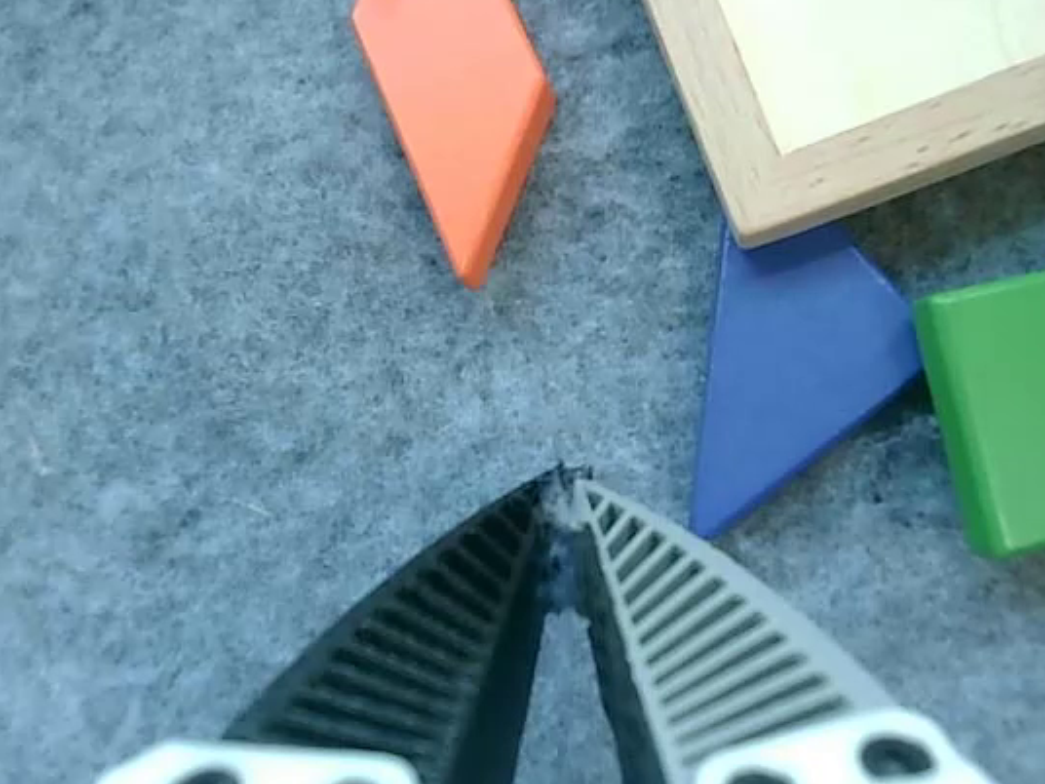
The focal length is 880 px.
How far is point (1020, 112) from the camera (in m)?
0.119
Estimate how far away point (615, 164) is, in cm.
14.4
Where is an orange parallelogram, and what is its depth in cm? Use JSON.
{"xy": [453, 61], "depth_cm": 13.7}
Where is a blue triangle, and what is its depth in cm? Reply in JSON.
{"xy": [812, 338], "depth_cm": 12.5}
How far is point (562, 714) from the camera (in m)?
0.135
